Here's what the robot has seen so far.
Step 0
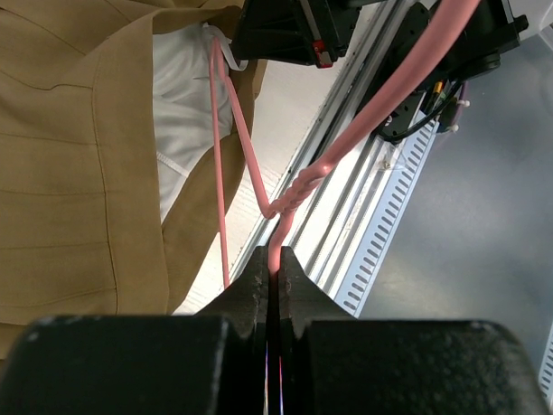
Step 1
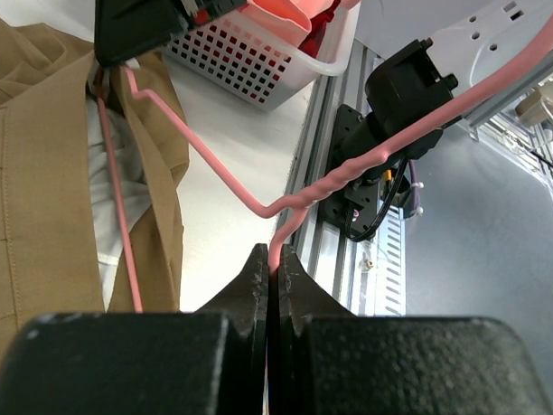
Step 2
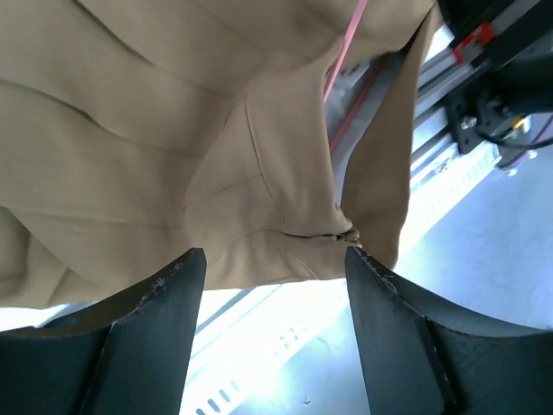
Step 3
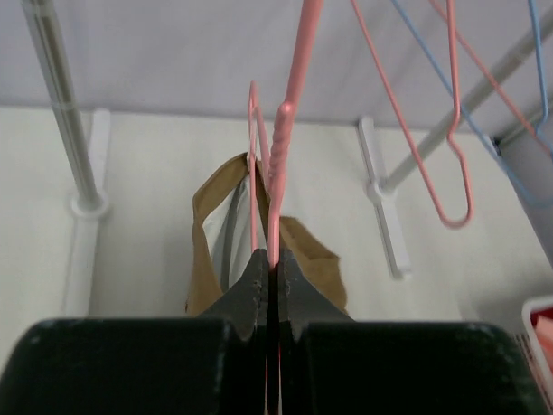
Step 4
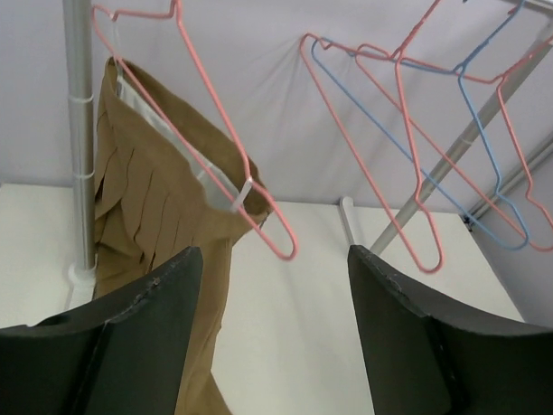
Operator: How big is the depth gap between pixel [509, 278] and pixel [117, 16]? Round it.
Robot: about 45 cm
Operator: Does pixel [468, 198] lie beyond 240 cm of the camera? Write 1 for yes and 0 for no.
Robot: 0
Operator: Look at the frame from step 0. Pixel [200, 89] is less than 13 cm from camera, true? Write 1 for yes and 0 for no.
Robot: 0
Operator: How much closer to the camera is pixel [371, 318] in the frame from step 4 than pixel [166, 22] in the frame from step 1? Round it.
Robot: 7 cm
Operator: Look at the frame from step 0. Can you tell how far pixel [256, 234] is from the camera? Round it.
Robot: about 37 cm
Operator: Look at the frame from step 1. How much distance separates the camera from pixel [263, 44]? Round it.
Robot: about 33 cm
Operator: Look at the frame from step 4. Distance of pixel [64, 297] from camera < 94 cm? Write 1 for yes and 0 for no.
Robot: 1
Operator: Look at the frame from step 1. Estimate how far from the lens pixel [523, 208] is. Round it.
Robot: about 61 cm
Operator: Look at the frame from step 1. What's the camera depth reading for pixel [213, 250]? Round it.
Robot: about 30 cm
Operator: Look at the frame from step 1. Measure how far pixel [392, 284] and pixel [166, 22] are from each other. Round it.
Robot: about 32 cm
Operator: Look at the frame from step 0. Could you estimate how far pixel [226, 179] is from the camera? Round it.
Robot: about 33 cm
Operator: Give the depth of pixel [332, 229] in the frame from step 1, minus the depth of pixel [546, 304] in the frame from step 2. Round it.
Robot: -18 cm
